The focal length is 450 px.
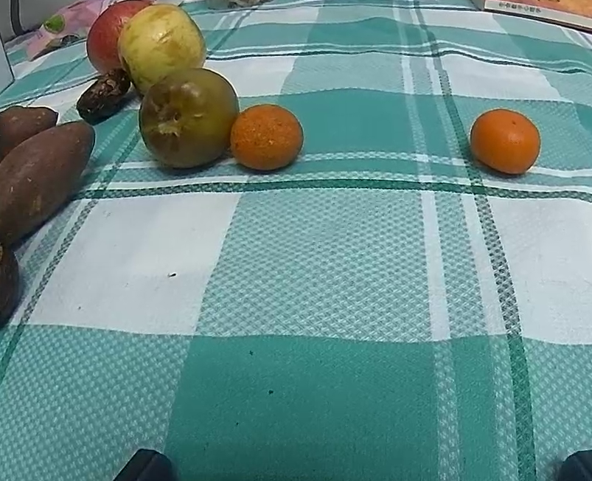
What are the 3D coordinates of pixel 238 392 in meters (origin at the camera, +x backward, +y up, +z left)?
(-0.123, -0.042, 0.017)

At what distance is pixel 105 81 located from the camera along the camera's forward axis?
0.271 meters

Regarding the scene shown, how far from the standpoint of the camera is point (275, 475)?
103 millimetres

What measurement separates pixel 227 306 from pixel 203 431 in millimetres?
44

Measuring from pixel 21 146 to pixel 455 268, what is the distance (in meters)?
0.209

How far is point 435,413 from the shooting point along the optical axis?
11.0 cm

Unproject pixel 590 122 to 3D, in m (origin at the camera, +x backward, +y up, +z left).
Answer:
(-0.227, 0.080, -0.171)

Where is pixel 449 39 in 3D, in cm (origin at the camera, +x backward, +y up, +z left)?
(-34.0, 17.3, -11.9)

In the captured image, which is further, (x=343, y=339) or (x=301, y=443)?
(x=343, y=339)

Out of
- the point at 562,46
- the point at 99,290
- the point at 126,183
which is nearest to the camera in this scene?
the point at 99,290

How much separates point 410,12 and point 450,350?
1.318ft

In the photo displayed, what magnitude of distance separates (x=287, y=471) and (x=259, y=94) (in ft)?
0.740

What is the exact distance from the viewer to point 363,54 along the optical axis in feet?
1.036

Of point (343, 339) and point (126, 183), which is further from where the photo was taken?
point (126, 183)

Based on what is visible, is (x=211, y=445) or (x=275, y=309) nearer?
(x=211, y=445)

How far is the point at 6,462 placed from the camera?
4.38 inches

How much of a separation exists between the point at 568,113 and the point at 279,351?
22.7 cm

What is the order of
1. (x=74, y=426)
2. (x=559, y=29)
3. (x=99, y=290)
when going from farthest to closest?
1. (x=559, y=29)
2. (x=99, y=290)
3. (x=74, y=426)

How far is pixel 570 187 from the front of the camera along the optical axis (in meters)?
0.180

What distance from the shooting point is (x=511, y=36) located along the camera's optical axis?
356mm

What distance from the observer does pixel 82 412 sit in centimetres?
12.3

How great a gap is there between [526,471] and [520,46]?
1.178 feet

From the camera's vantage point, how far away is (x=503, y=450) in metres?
0.099
